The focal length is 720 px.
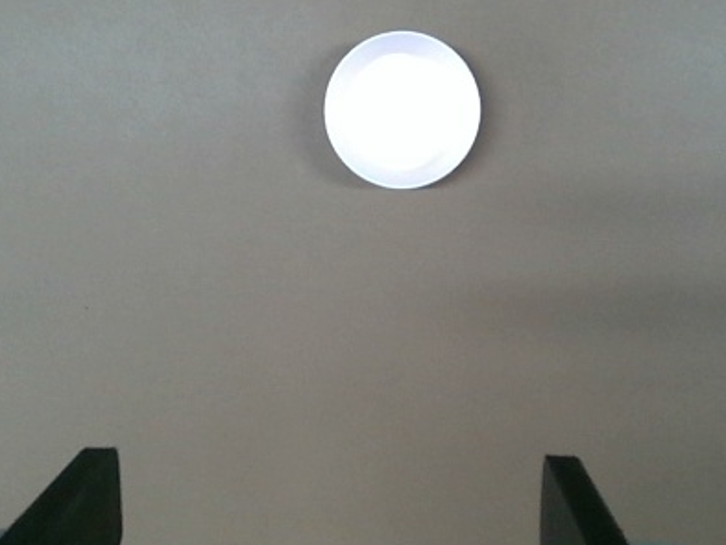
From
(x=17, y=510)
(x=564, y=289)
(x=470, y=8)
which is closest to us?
(x=470, y=8)

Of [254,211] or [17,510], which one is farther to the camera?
[17,510]

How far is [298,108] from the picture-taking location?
1.932 feet

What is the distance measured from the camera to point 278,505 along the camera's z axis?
65.6cm

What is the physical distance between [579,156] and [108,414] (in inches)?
18.37

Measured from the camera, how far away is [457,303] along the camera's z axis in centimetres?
61.3

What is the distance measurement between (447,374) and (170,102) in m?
0.329

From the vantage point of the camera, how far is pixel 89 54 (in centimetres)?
58.8

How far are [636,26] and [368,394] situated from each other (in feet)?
1.246

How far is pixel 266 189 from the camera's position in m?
0.603

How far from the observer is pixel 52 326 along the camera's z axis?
2.083 ft

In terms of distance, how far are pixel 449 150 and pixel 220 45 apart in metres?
0.208

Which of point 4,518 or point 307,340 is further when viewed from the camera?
point 4,518

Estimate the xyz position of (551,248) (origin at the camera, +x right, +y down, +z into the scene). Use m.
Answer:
(0.159, -0.021, 0.600)

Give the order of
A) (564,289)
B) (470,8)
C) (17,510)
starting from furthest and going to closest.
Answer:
(17,510)
(564,289)
(470,8)

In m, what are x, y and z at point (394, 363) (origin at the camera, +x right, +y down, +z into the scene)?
(0.027, 0.077, 0.625)

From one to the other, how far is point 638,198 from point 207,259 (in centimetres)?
36.6

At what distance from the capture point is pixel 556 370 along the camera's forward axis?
619 mm

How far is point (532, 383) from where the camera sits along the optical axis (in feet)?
2.041

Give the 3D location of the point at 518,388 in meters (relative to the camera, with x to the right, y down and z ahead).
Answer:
(0.134, 0.100, 0.624)

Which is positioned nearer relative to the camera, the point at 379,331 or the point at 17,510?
the point at 379,331

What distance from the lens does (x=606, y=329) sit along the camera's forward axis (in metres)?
0.610

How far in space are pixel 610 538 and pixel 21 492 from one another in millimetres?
670
